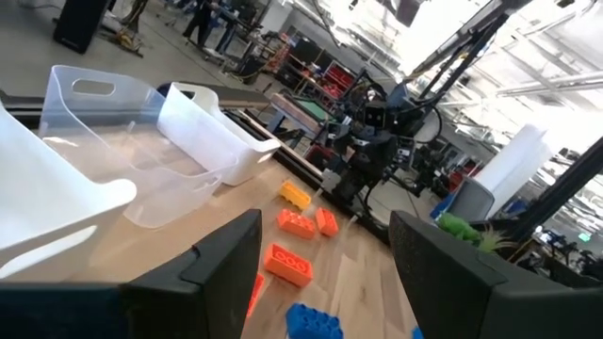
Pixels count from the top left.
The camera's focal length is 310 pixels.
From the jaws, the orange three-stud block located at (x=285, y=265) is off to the left as seen in the photo.
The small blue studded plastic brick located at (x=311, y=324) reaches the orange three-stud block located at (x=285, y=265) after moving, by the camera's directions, 3.0 cm left, 4.5 cm up and 6.0 cm forward.
